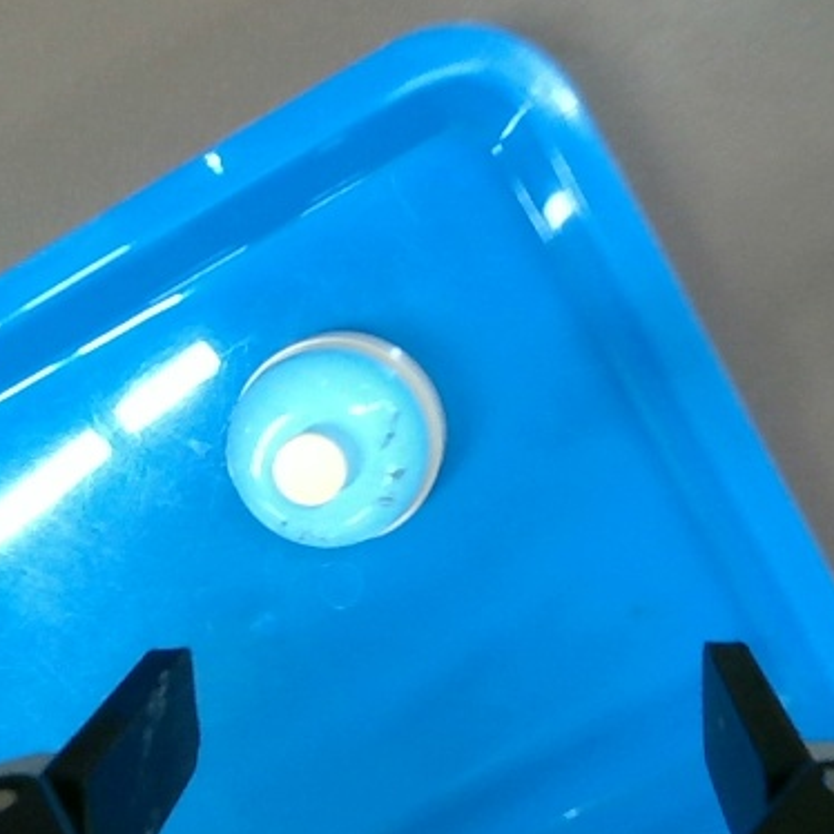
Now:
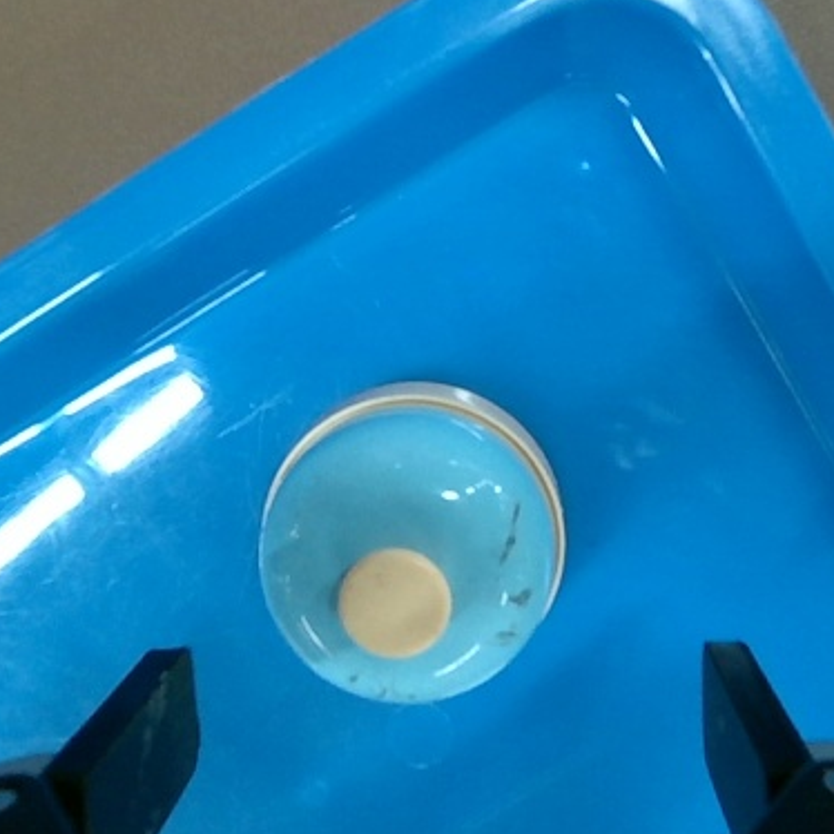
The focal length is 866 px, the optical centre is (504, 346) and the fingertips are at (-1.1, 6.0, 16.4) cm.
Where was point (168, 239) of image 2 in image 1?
[179, 222]
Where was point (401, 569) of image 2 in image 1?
[315, 449]
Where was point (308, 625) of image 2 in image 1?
[255, 487]
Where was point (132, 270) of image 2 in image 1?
[150, 245]
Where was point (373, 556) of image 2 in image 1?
[298, 441]
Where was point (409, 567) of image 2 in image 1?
[321, 448]
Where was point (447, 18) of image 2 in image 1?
[370, 82]
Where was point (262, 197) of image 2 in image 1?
[238, 199]
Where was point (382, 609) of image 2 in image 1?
[301, 476]
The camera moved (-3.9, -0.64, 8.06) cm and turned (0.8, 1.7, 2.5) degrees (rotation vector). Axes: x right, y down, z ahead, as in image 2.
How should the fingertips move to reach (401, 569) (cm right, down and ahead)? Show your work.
Match in image 1: (315, 449)
Lens distortion: small
Corrected for the turn = (315, 449) rotated by (-0.8, -1.7, -2.5) degrees = (293, 471)
Disparity in x = 293 - 401 = -108 px
Pixels from centre = 293 - 504 = -211 px
Depth = (focal length × move right - pixels from centre × move ahead) / disparity = (866 × (-3.9) - (-211) × 8.06) / (-108) = (-3377.4 - (-1700.66)) / (-108) = -1676.74 / (-108) = 15.5 cm
Right of the camera = (x - centre x) × depth / focal length = (401 - 504) × 15.5 / 866 = -1.8 cm
Down from the camera = (y - centre y) × depth / focal length = (569 - 346) × 15.5 / 866 = 4.0 cm
From the fingertips = (right, down, depth) - fingertips = (-1.8, 4.0, 15.5) - (-1.1, 6.0, 16.4) = (-0.7, -2.0, -0.9) cm
Between the fingers? no
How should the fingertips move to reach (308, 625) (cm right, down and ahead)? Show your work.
Match in image 1: (255, 487)
Lens distortion: small
Corrected for the turn = (255, 487) rotated by (-0.8, -1.7, -2.5) degrees = (233, 512)
Disparity in y = 512 - 625 = -113 px
Pixels from centre = 512 - 346 = 166 px
Depth = (focal length × move down - pixels from centre × move ahead) / disparity = (866 × (-0.64) - 166 × 8.06) / (-113) = (-554.24 - 1337.96) / (-113) = -1892.2 / (-113) = 16.7 cm
Right of the camera = (x - centre x) × depth / focal length = (308 - 504) × 16.7 / 866 = -3.8 cm
Down from the camera = (y - centre y) × depth / focal length = (625 - 346) × 16.7 / 866 = 5.4 cm
From the fingertips = (right, down, depth) - fingertips = (-3.8, 5.4, 16.7) - (-1.1, 6.0, 16.4) = (-2.7, -0.6, 0.3) cm
Between the fingers? maybe
